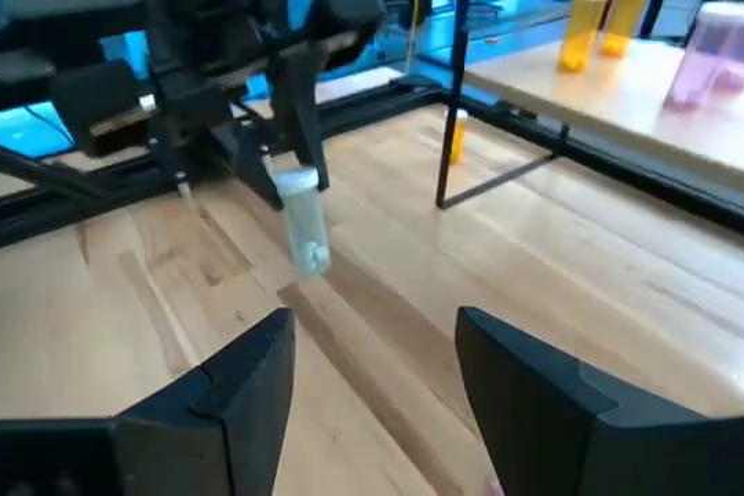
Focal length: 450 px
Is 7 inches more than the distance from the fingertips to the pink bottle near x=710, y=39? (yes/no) No
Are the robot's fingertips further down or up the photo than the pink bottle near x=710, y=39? Down
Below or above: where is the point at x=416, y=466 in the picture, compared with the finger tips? Below
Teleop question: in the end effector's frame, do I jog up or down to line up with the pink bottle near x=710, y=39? Up
